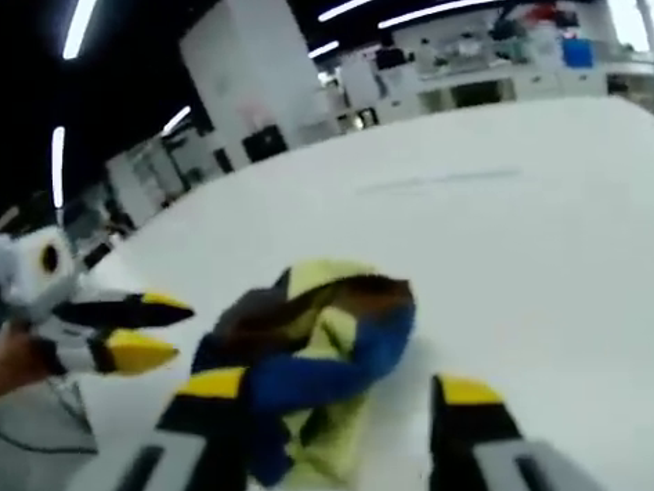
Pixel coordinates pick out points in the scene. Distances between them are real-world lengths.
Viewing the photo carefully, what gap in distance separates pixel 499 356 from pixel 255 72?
2.769m

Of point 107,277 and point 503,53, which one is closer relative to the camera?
point 107,277

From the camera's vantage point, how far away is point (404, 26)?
15.467 ft

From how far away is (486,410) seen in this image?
7.4 cm

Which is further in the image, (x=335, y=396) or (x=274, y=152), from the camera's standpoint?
(x=274, y=152)

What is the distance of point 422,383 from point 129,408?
0.318m

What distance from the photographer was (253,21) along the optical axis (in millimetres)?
2121

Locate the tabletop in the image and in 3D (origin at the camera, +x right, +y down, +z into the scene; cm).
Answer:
(571, 228), at (24.9, -1.5, 21.8)

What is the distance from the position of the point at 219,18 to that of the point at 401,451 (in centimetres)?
318.1

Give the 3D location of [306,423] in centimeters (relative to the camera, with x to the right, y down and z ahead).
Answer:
(-1.5, 12.2, 17.1)

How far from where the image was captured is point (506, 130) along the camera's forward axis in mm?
523

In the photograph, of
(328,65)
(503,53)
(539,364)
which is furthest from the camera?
(328,65)

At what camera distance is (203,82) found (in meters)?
2.511

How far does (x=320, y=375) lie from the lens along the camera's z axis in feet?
0.491

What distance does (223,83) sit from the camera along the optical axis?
242.9 cm

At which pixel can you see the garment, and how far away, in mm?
(314, 338), 183 mm

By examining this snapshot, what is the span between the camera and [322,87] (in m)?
2.309

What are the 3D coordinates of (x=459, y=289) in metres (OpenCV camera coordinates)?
(0.114, 0.039, 0.229)

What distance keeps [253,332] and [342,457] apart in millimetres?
102
